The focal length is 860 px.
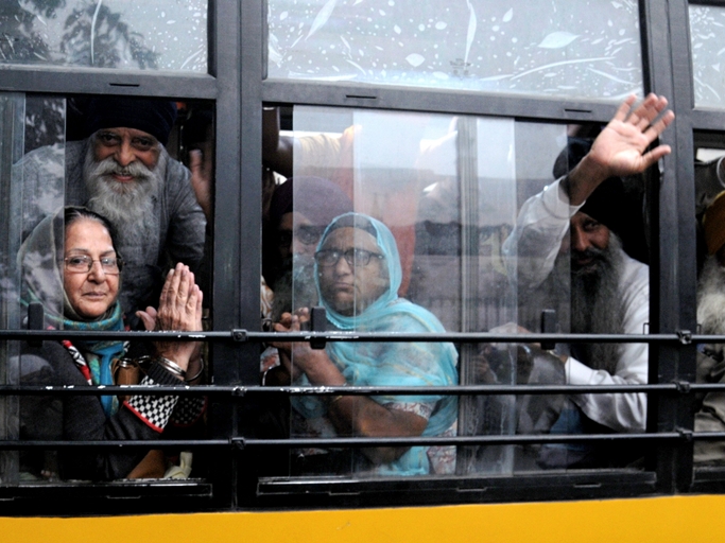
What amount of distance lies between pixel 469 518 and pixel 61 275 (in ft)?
5.00

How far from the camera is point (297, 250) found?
9.14 feet

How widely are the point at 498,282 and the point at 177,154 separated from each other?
1151 millimetres

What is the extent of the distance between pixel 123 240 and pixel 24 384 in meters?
0.53

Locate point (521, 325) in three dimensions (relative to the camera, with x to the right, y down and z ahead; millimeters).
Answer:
(551, 185, 2946)

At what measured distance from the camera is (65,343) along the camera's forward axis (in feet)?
8.81

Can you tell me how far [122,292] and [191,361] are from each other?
0.31 m

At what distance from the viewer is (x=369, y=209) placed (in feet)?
9.33

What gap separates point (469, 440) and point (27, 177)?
5.32 ft

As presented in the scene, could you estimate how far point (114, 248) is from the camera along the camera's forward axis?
109 inches

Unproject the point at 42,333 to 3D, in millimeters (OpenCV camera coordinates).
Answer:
(-946, 184, 2568)

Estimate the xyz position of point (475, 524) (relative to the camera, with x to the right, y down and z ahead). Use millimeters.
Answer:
(370, 832, 2807)

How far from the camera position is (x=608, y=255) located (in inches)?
123

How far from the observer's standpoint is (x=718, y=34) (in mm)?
3108

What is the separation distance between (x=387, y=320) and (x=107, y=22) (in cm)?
132

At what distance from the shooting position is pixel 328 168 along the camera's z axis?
111 inches

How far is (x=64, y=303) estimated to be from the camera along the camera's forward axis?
2.70 m

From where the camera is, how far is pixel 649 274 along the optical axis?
3.02 m
